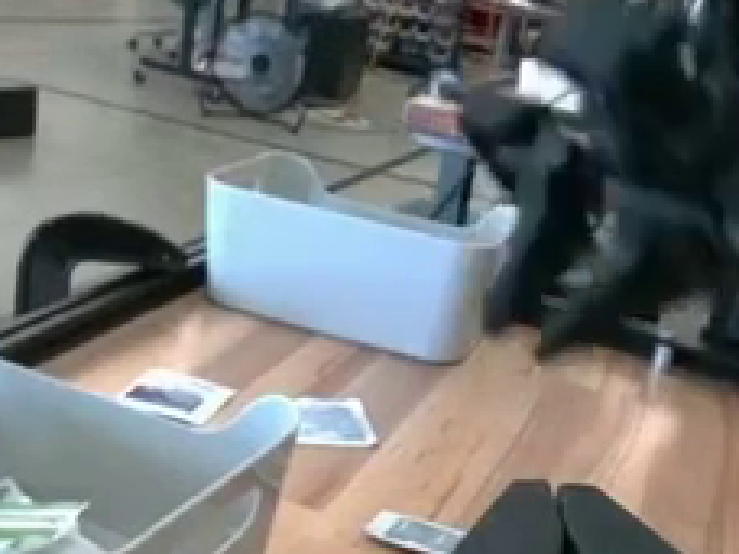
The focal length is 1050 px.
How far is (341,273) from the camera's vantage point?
26.47 inches

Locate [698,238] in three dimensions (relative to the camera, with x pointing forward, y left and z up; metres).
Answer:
(0.395, -0.126, 0.015)

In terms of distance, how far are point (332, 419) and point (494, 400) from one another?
0.11m

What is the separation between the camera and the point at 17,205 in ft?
11.91

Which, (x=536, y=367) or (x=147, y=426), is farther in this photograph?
(x=536, y=367)

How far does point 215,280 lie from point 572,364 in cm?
24.2

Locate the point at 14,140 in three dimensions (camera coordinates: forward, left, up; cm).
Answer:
(434.1, 138.3, 52.4)

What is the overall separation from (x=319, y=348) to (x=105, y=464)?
10.00 inches

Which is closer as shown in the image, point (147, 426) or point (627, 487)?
point (147, 426)

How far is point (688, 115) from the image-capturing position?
0.40 metres

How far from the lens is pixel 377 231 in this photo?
0.66m

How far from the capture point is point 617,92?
15.32 inches

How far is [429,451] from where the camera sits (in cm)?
54.2

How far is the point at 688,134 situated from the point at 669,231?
0.136 feet

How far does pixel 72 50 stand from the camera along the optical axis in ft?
17.34

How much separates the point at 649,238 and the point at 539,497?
0.32 metres

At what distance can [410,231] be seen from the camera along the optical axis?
651mm

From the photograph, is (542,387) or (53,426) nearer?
(53,426)

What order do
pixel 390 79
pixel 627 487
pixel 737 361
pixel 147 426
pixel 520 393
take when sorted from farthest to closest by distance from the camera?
pixel 390 79 > pixel 737 361 > pixel 520 393 > pixel 627 487 > pixel 147 426

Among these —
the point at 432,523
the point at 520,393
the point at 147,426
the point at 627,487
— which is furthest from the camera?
the point at 520,393

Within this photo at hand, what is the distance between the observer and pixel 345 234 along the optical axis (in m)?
0.66

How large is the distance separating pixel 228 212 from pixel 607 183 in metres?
0.31

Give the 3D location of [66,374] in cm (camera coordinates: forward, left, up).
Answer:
(57.0, 15.9, -5.3)
